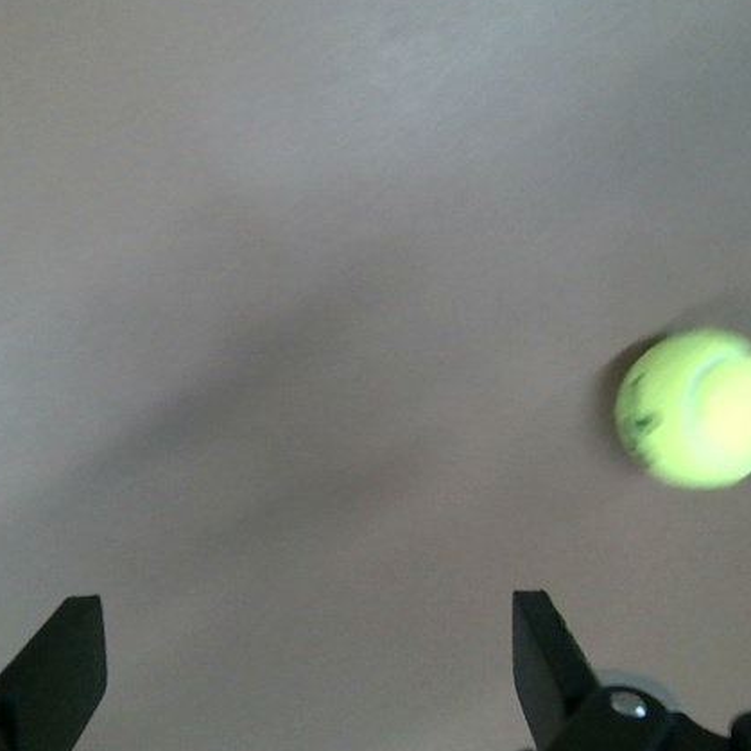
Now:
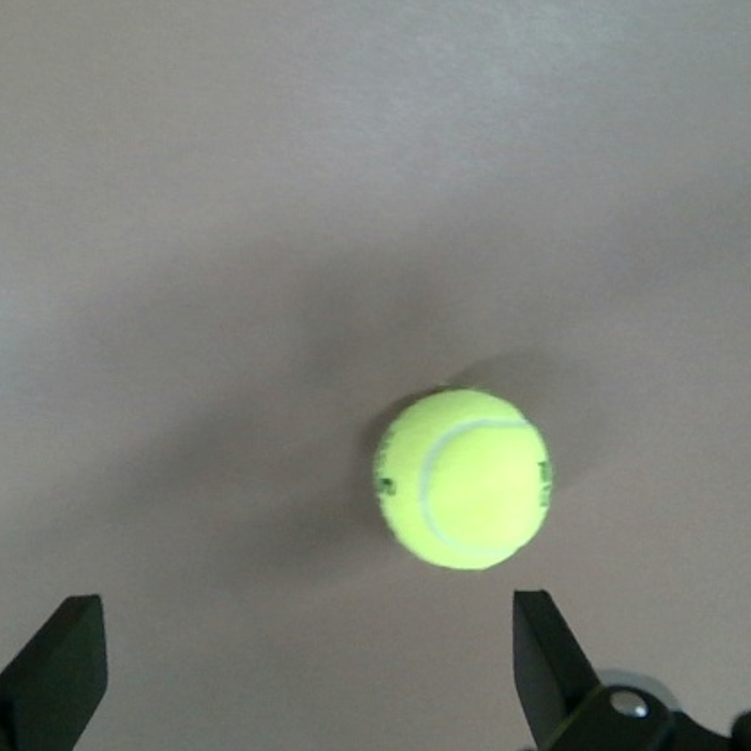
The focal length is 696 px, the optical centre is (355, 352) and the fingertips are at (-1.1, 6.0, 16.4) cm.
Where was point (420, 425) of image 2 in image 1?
[671, 365]
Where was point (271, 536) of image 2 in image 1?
[523, 486]
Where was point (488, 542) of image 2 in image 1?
[738, 459]
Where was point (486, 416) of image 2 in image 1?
[729, 348]
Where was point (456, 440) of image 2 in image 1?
[710, 371]
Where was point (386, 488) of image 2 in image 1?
[649, 422]
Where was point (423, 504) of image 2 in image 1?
[686, 431]
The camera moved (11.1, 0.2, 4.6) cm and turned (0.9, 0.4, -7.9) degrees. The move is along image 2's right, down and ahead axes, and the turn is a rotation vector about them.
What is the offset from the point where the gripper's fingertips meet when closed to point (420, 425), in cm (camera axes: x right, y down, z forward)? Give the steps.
Same point in image 1: (671, 365)
Lens distortion: small
Without the rotation = (671, 365) rotated by (-0.9, -0.4, 7.9) degrees = (660, 419)
Parallax in x = 660 - 420 = 240 px
Pixels from centre = 660 - 355 = 305 px
Depth = (focal length * move right - pixels from centre * move ahead) / parallax = (696 * 11.1 - 305 * 4.6) / 240 = (7725.6 - 1403) / 240 = 6322.6 / 240 = 26.3 cm
Right of the camera = (x - centre x) * depth / focal length = (420 - 355) * 26.3 / 696 = 2.5 cm
Down from the camera = (y - centre y) * depth / focal length = (425 - 352) * 26.3 / 696 = 2.8 cm
From the fingertips = (right, down, depth) - fingertips = (2.5, 2.8, 26.3) - (-1.1, 6.0, 16.4) = (3.6, -3.2, 9.9) cm
If I closed now, would that point be between the fingertips? no
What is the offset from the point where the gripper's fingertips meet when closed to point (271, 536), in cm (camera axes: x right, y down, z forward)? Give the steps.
Same point in image 1: (523, 486)
Lens distortion: small
Without the rotation = (523, 486) rotated by (-0.9, -0.4, 7.9) degrees = (498, 519)
Parallax in x = 498 - 271 = 227 px
Pixels from centre = 498 - 355 = 143 px
Depth = (focal length * move right - pixels from centre * move ahead) / parallax = (696 * 11.1 - 143 * 4.6) / 227 = (7725.6 - 657.8) / 227 = 7067.8 / 227 = 31.1 cm
Right of the camera = (x - centre x) * depth / focal length = (271 - 355) * 31.1 / 696 = -3.8 cm
Down from the camera = (y - centre y) * depth / focal length = (536 - 352) * 31.1 / 696 = 8.2 cm
From the fingertips = (right, down, depth) - fingertips = (-3.8, 8.2, 31.1) - (-1.1, 6.0, 16.4) = (-2.7, 2.2, 14.7) cm
If I closed now, would that point be between the fingertips? no
